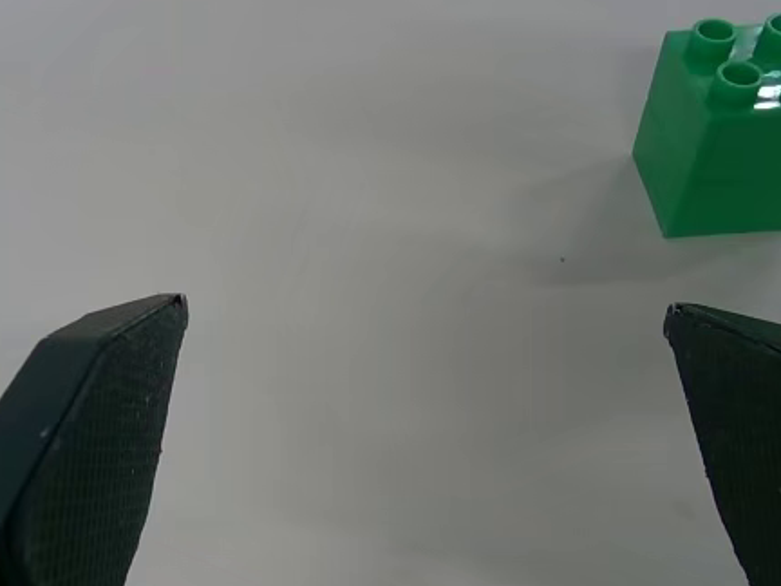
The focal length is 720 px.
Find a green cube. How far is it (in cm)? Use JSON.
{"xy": [749, 114], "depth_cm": 15.5}
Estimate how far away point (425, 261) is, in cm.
18.1
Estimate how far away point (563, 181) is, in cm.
19.4
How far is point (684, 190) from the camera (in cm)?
17.1
